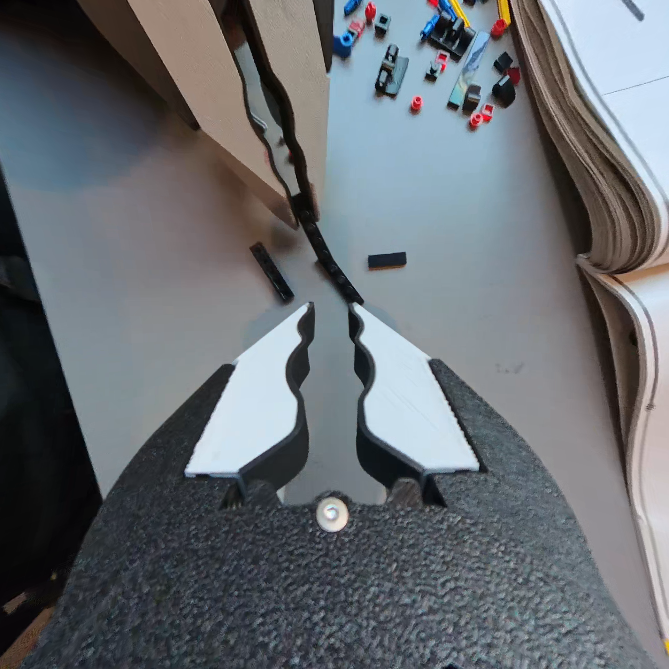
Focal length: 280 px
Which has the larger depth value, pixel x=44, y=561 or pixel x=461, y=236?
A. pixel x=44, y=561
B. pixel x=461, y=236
A. pixel x=44, y=561
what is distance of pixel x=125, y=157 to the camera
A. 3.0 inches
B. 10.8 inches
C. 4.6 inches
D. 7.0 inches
D. 7.0 inches
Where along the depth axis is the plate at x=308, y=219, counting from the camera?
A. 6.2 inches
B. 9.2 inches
A. 6.2 inches
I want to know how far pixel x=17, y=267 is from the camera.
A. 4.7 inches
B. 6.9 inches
B. 6.9 inches
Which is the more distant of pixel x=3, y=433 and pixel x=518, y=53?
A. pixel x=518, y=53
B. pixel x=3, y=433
A. pixel x=518, y=53
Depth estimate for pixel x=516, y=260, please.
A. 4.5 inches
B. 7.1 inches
B. 7.1 inches
